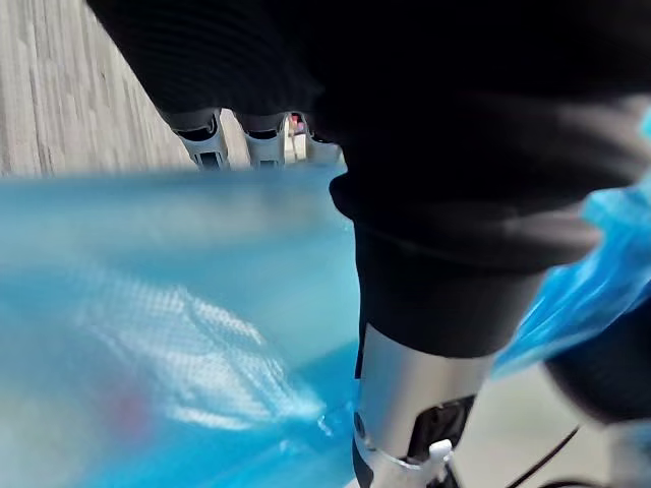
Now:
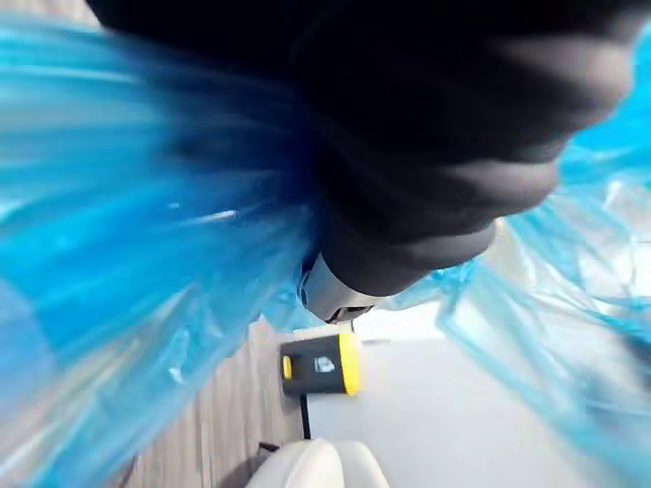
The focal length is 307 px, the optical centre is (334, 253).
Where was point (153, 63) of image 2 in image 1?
moved
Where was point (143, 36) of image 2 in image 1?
moved
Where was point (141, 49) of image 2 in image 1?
moved
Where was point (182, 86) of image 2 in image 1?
moved
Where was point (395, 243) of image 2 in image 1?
on the gripper
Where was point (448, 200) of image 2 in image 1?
on the gripper
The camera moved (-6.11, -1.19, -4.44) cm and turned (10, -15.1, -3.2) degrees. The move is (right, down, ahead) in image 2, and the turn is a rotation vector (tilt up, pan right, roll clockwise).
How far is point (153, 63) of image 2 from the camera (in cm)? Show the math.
Same point in image 1: it moved, so can't triangulate
Depth by eye ≈ 8.1 cm
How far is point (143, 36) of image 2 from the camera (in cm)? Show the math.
Same point in image 1: it moved, so can't triangulate
Depth by eye ≈ 8.3 cm
